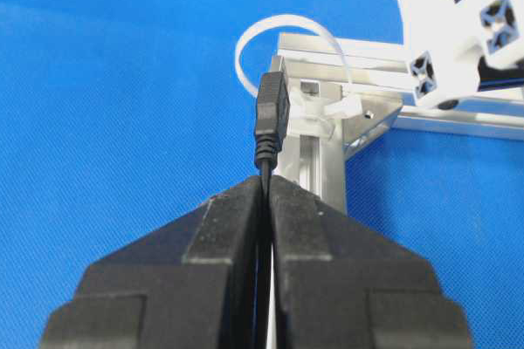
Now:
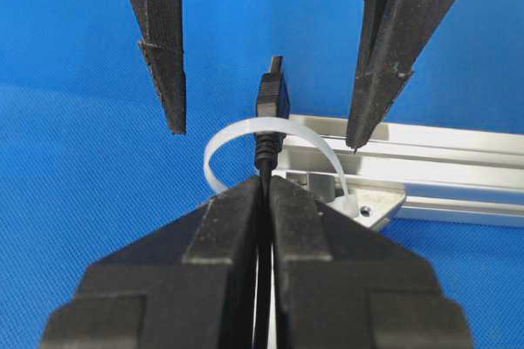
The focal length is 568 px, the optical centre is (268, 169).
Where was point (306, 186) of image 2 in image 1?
[318, 94]
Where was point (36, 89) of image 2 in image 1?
[79, 17]
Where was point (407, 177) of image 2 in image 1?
[404, 87]
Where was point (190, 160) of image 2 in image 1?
[216, 78]
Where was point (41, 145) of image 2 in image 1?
[86, 63]
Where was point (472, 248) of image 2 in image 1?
[459, 154]
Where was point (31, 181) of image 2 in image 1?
[79, 92]
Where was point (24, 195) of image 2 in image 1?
[73, 103]
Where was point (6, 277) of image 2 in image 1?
[63, 167]
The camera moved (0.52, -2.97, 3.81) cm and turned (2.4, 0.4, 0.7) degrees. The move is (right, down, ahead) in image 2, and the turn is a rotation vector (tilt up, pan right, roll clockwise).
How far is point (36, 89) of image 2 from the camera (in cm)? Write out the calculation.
Same point in image 1: (79, 17)
Lens distortion: small
Corrected for the turn = (79, 17) rotated by (-2.4, -0.4, -0.7) degrees = (75, 44)
Shift in y = 44 − 89 = -45 px
Pixels from centre = 44 − 169 = -125 px
Depth = (focal length × move down − pixels from centre × move ahead) / shift = (568 × (-2.97) − (-125) × 3.81) / (-45) = (-1686.96 − (-476.25)) / (-45) = -1210.71 / (-45) = 26.9 cm
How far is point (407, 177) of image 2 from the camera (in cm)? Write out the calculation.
Same point in image 1: (404, 87)
Lens distortion: small
Corrected for the turn = (404, 87) rotated by (-2.4, -0.4, -0.7) degrees = (398, 110)
Shift in y = 110 − 177 = -67 px
Pixels from centre = 110 − 169 = -59 px
Depth = (focal length × move down − pixels from centre × move ahead) / shift = (568 × (-2.97) − (-59) × 3.81) / (-67) = (-1686.96 − (-224.79)) / (-67) = -1462.17 / (-67) = 21.8 cm
